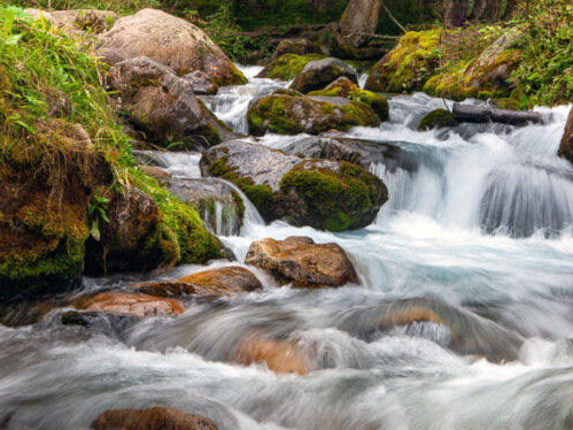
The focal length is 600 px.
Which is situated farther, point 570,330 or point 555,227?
point 555,227

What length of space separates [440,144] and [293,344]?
7.39 metres

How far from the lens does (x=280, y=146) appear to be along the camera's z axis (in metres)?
9.96

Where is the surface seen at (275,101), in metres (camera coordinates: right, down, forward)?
(-0.20, -2.11, 11.32)

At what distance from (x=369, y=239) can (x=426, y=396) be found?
422cm

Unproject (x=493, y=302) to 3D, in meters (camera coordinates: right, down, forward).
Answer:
(1.92, 0.82, 5.41)

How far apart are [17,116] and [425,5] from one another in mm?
21694

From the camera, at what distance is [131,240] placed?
16.8 ft

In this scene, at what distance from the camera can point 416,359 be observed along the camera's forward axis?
4119 millimetres

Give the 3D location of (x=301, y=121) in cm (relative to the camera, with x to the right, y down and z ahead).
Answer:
(28, -171, 1103)

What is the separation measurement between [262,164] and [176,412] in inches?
219

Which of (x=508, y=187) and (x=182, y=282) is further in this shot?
(x=508, y=187)

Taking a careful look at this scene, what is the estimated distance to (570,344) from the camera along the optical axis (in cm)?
438

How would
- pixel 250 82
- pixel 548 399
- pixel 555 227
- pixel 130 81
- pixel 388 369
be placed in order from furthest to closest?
pixel 250 82, pixel 130 81, pixel 555 227, pixel 388 369, pixel 548 399

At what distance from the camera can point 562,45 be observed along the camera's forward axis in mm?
12395

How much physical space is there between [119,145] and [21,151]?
969mm

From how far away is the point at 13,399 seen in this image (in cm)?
337

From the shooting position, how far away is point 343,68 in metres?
14.5

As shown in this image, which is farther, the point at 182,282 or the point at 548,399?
the point at 182,282

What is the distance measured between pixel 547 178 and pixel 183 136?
5636 mm

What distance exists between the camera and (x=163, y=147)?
31.2ft

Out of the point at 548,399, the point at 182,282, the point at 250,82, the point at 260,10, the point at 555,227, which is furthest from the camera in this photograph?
the point at 260,10

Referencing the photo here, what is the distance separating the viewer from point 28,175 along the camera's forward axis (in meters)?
4.38
